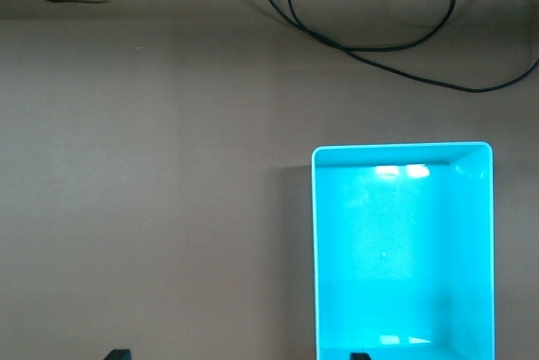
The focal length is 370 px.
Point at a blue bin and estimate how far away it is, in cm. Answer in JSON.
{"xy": [403, 213], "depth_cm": 59.3}
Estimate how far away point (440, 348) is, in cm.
58.8
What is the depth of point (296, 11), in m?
0.585
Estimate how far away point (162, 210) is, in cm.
59.8
